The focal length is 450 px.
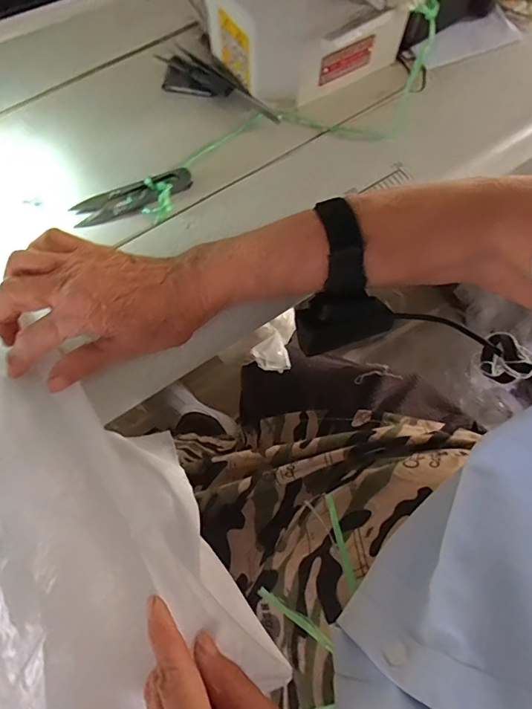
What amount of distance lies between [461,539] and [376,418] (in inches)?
9.90

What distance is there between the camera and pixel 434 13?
0.333 m

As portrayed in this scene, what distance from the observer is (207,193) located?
1.214 feet

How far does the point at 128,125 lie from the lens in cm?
39.5

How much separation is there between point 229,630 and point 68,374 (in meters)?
0.187

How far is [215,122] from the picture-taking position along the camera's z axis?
15.50 inches

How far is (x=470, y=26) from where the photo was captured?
40.3cm

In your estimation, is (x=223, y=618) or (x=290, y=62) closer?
(x=223, y=618)

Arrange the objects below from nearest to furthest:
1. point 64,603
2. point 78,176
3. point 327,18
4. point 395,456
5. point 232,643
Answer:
point 64,603 < point 232,643 < point 327,18 < point 78,176 < point 395,456

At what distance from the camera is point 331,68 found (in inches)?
14.92

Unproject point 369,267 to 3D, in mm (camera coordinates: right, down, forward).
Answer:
(69, -58, 298)

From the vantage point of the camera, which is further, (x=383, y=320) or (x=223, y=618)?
(x=383, y=320)

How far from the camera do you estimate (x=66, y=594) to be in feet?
0.742

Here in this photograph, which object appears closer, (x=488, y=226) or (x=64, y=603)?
(x=64, y=603)

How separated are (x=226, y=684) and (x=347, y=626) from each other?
70 millimetres

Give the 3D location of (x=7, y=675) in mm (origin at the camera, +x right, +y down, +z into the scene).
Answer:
(-118, 147, 204)

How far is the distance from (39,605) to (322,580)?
201 mm

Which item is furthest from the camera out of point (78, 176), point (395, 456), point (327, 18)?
point (395, 456)

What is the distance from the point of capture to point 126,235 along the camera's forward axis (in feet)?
1.169

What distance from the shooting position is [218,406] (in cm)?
89.5

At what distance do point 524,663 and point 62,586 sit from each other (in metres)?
0.215

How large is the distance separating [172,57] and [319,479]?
414 millimetres

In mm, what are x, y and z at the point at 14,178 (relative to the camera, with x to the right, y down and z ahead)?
(-206, -144, 367)
